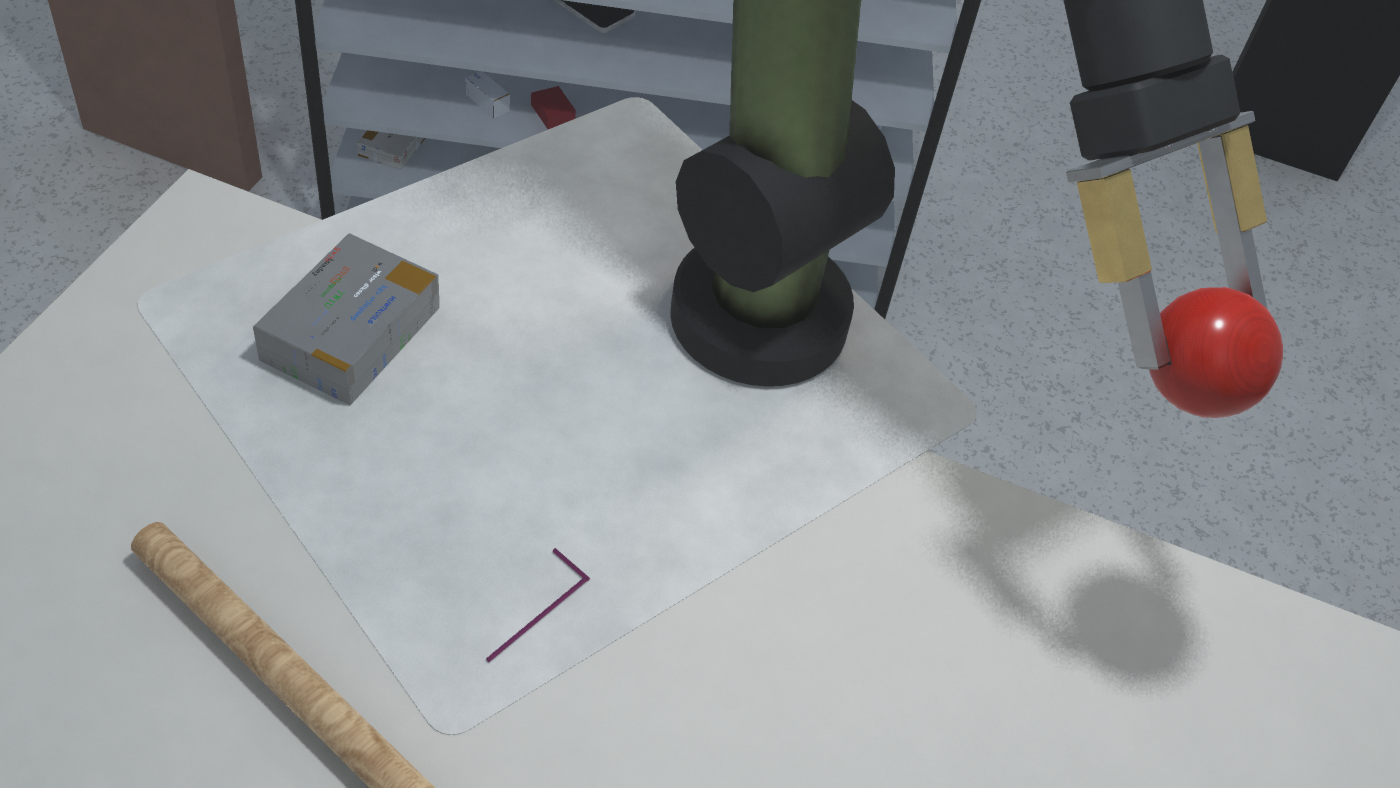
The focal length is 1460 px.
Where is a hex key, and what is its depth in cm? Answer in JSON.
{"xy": [548, 608], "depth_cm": 90.9}
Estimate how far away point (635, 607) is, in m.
0.920
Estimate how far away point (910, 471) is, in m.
1.015
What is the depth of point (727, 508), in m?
0.977
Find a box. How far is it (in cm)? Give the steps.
Position in the image: (347, 318)
Edge pixels: (292, 376), (401, 257)
Size in pixels = √((401 - 292)² + (376 - 257)²) = 161 px
Actual size ≈ 11.6 cm
Depth = focal length × actual size / size in pixels = 1460 × 11.6 / 161 = 105.2 cm
